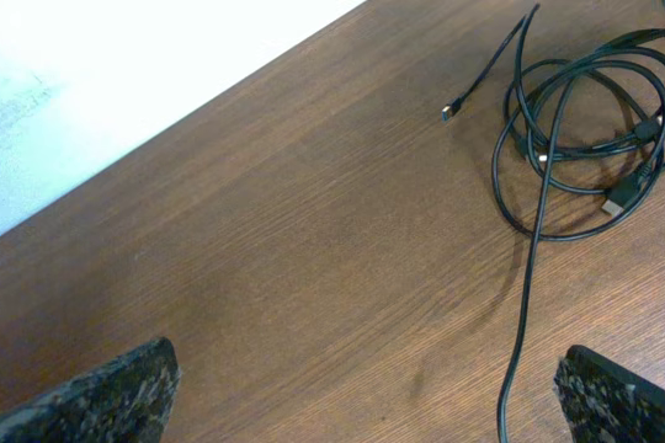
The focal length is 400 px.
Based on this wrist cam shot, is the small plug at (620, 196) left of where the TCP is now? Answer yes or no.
No.
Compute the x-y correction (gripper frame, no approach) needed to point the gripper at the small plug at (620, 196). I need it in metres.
right: 0.225, down: 0.067
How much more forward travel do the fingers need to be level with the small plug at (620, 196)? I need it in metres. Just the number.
0.270
